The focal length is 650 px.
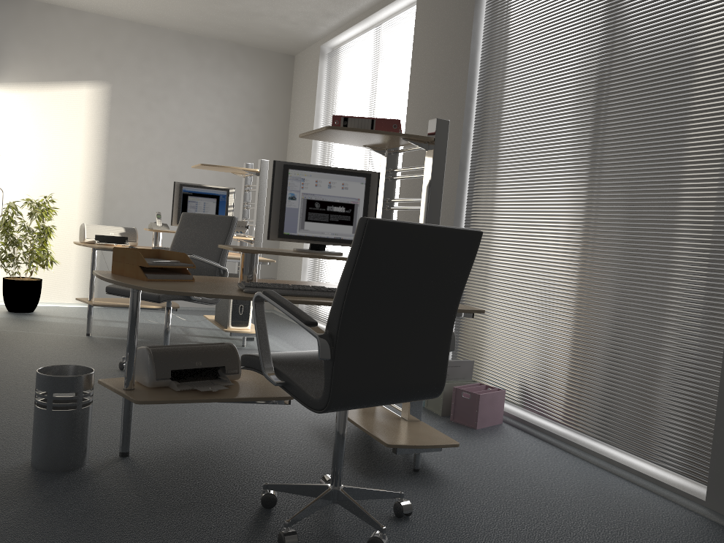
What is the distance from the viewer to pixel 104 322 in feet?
19.3

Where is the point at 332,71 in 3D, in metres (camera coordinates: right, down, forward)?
(-0.30, -2.06, 6.66)

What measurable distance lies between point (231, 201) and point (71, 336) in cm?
171

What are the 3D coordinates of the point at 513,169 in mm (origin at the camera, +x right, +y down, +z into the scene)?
(920, -619, 3924)

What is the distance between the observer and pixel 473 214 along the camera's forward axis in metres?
4.28

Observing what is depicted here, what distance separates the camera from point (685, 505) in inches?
105

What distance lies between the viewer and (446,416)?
373 centimetres

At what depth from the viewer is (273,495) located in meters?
2.30

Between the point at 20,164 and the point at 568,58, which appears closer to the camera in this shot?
the point at 568,58

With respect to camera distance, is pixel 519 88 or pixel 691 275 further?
pixel 519 88

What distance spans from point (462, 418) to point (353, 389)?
1818mm

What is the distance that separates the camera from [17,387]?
353 centimetres

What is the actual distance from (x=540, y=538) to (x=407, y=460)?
0.80 metres

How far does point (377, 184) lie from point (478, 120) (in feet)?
4.75

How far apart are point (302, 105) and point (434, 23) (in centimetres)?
272

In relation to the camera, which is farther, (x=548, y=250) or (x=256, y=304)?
(x=548, y=250)

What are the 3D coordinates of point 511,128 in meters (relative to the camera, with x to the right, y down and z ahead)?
(0.92, -0.88, 3.97)

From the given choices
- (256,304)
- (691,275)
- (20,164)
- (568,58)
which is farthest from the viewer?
(20,164)

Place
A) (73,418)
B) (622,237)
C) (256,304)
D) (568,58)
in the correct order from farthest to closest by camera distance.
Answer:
(568,58)
(622,237)
(73,418)
(256,304)

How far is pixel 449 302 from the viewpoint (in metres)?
2.12

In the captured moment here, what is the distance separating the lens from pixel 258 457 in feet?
9.20

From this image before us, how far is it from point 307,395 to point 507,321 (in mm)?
2182

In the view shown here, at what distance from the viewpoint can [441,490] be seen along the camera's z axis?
2611 millimetres
